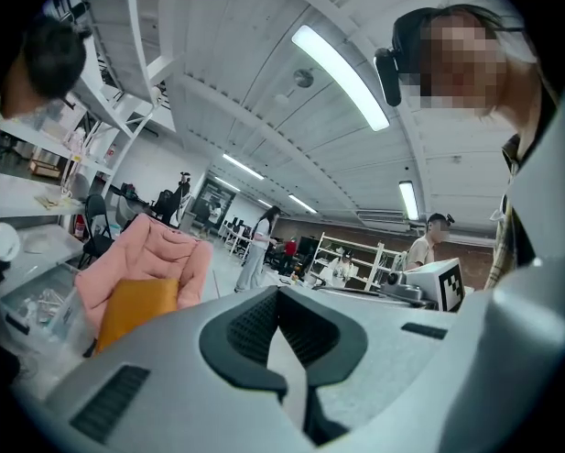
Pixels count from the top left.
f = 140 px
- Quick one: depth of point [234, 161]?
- around 3.10 metres
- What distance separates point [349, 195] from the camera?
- around 3.46 metres
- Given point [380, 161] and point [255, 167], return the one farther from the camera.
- point [255, 167]
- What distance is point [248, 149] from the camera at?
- around 3.16 metres
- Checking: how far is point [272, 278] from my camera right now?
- around 2.60 metres
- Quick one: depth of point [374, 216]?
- around 3.39 metres
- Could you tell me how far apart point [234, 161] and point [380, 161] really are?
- around 3.10 metres
